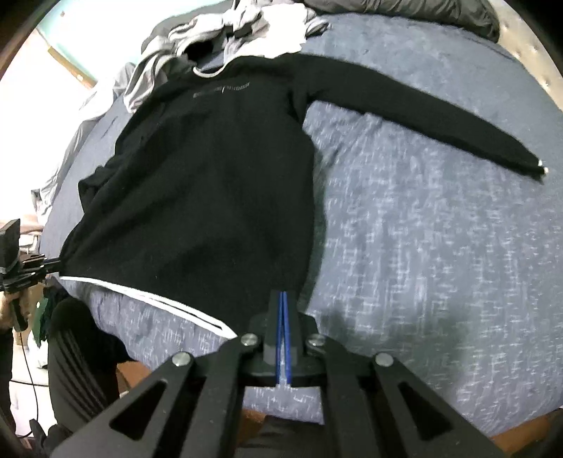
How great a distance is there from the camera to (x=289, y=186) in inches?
9.19

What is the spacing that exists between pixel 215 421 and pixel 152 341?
25.2 centimetres

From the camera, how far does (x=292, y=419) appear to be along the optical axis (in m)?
0.163

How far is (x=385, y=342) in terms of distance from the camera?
0.154 meters

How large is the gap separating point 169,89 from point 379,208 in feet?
1.897

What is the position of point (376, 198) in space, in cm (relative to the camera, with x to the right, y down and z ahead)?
(10.1, -4.5, 21.0)

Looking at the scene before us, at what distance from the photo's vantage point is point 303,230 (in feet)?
0.693

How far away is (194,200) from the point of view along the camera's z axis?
272 mm

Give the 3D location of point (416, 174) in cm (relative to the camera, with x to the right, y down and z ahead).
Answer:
(15.6, -7.8, 20.5)

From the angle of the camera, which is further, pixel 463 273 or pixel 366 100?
pixel 366 100

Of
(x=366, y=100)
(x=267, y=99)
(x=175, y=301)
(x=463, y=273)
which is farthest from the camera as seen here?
(x=267, y=99)

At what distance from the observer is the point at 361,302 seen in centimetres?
17.5

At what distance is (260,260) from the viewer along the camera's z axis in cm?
21.4

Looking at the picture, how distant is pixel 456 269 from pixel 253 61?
508 mm

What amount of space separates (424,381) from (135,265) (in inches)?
14.13

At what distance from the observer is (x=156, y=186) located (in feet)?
0.982

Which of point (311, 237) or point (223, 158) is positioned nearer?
point (311, 237)
